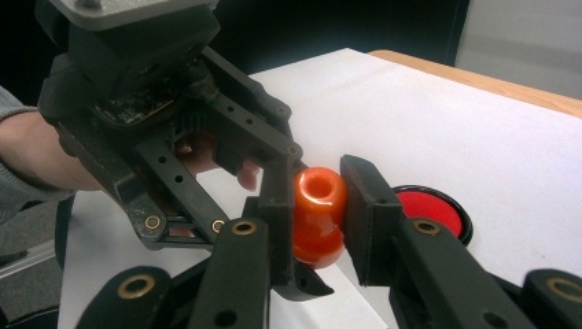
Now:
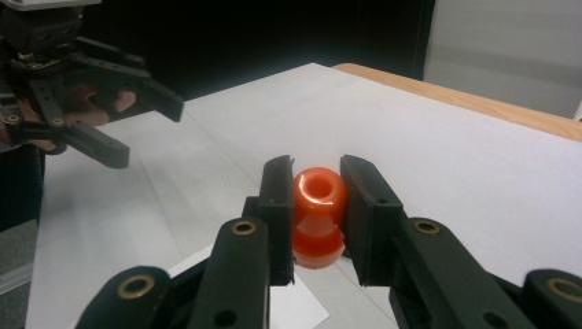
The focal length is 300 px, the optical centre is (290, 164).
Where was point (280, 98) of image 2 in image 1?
[315, 83]
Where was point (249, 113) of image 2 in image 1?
[282, 98]
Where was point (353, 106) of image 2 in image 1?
[394, 94]
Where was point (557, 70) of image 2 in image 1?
out of view
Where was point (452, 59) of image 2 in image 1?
[487, 51]
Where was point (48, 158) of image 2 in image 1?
hidden
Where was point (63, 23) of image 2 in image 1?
moved
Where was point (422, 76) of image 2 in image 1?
[453, 67]
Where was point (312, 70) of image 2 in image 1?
[347, 56]
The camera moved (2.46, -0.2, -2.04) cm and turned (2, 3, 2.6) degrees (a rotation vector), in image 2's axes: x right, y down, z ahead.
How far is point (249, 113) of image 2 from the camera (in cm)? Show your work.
Same point in image 1: (282, 98)
Lens distortion: small
Corrected for the turn = (282, 98) rotated by (-2, -3, -2.6) degrees = (264, 110)
Parallax in x = 264 - 249 = 15 px
Pixels from centre = 264 - 290 = -26 px
Depth = (focal length * move right - pixels from centre * move ahead) / parallax = (300 * 2.46 - (-26) * (-2.04)) / 15 = (738 - 53.04) / 15 = 684.96 / 15 = 45.7 cm
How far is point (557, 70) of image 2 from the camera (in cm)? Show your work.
Same point in image 1: out of view, so can't triangulate
Estimated depth ~ 130.9 cm
